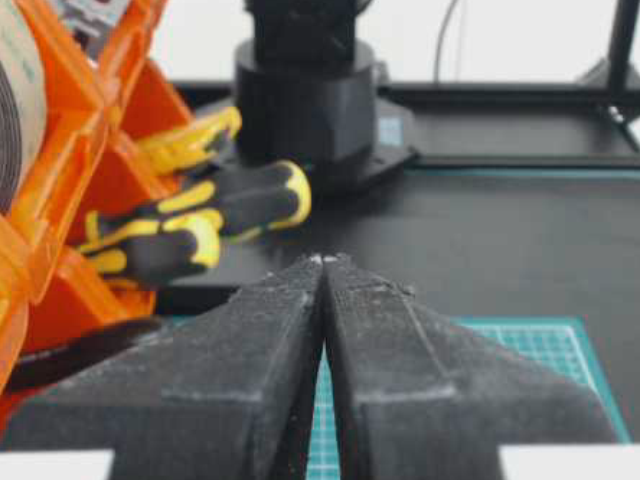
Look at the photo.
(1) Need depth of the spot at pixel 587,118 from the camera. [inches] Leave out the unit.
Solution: 36.9
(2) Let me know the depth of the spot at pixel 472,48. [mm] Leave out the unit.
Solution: 1901
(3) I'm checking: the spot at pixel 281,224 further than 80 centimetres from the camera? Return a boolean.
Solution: False
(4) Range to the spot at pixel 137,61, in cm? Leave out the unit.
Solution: 38.5
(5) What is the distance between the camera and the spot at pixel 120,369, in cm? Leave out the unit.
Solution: 7.4
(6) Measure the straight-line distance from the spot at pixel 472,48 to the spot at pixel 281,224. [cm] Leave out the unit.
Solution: 157.5
